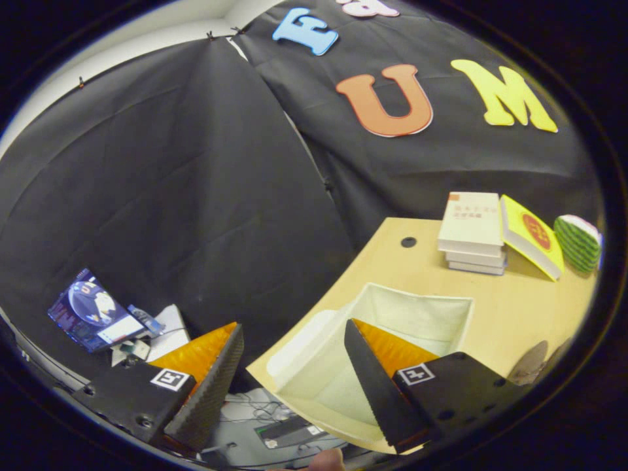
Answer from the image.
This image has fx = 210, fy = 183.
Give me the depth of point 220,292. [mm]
858
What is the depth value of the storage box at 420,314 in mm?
315
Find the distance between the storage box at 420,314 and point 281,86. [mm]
1102
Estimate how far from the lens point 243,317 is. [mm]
927
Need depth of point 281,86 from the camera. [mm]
764
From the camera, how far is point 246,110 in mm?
732
